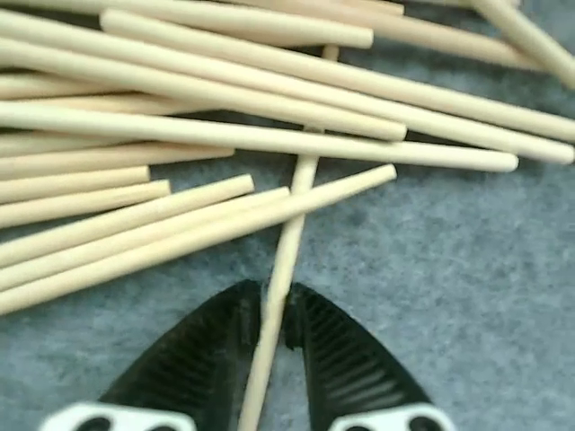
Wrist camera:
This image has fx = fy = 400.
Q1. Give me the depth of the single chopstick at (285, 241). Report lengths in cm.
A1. About 11.1 cm.

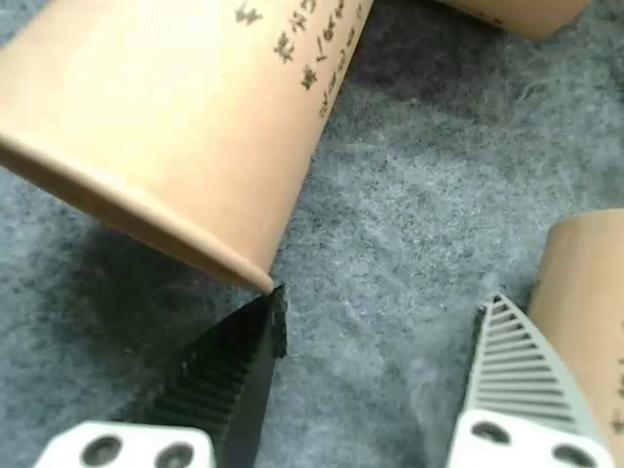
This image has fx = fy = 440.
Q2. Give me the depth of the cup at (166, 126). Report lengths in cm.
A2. About 6.9 cm.

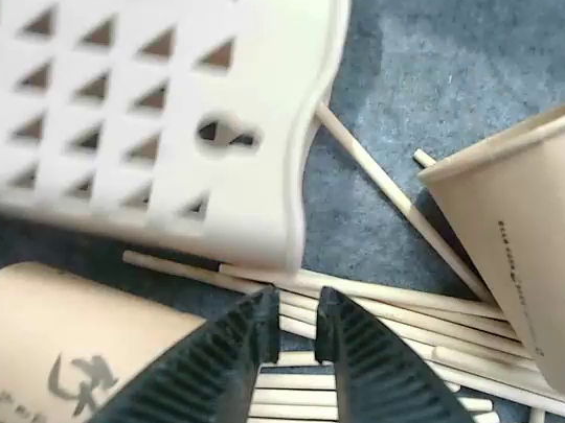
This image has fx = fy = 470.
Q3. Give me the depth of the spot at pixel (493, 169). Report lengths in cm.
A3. About 13.4 cm.

